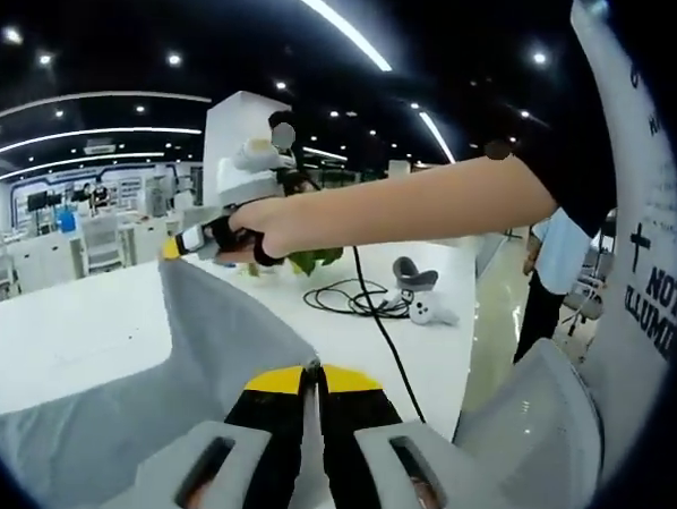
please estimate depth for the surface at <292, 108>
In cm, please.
That's 379.8 centimeters.

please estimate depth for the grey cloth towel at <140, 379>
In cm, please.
That's 24.2 centimeters.

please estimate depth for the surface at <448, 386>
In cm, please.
That's 34.5 centimeters.

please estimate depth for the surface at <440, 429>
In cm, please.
That's 25.4 centimeters.

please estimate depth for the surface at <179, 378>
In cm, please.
That's 27.0 centimeters.

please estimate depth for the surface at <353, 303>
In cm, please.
That's 65.8 centimeters.

